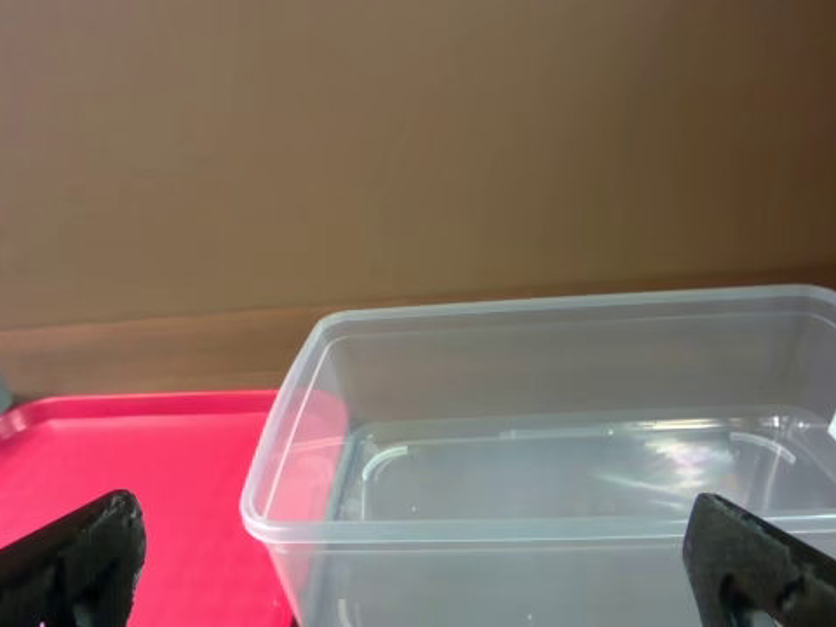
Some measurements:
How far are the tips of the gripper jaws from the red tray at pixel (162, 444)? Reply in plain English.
About 38.1 centimeters.

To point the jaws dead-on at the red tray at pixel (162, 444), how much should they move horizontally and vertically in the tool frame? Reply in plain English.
Shift 19.0 centimeters to the left and 19.4 centimeters down.

